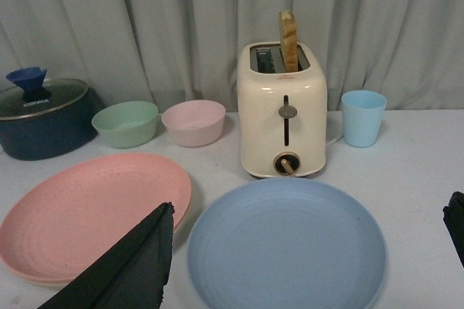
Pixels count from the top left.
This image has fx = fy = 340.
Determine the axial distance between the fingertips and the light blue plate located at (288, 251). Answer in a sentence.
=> The remaining forward travel before the fingers are even with the light blue plate located at (288, 251) is 19.6 cm.
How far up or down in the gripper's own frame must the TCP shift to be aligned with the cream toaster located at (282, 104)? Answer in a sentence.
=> The TCP, moving up or down in gripper coordinates to center on the cream toaster located at (282, 104), needs to go 12.5 cm down.
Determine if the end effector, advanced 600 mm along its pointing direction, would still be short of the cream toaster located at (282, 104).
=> no
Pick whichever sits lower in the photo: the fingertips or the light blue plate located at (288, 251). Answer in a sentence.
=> The light blue plate located at (288, 251) is lower in the photo.
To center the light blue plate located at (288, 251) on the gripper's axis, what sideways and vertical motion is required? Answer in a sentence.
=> The in-plane displacement from the gripper axis to the light blue plate located at (288, 251) amounts to 1.4 cm right and 25.6 cm down.
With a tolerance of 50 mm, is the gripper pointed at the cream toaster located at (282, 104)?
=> no
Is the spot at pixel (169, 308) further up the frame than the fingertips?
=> No.
